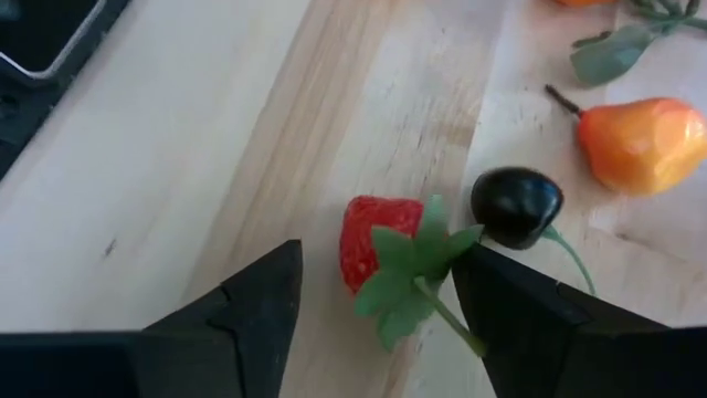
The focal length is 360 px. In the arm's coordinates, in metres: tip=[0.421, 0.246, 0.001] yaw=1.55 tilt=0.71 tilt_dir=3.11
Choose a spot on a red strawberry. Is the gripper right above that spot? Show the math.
Red strawberry: at (371, 210)
Spot straight below the gripper: (385, 258)
Error right in the picture: about -0.005 m
Error up in the picture: about 0.010 m
Picture right, in the arm's axes = (cos(yaw), sin(yaw)) = (cos(1.55), sin(1.55)) = (0.021, 1.000)
Picture up, in the arm's axes = (-sin(yaw), cos(yaw)) = (-1.000, 0.021)
Move = error right * picture right + error up * picture up = -0.005 * (0.021, 1.000) + 0.010 * (-1.000, 0.021) = (-0.010, -0.005) m
New position = tip + move = (0.421, 0.246) + (-0.010, -0.005) = (0.411, 0.241) m
Length of the move = sqrt((-0.010)^2 + (-0.005)^2) = 0.011 m
Lined up (within 0.02 m)? 0.011 < 0.02, so yes
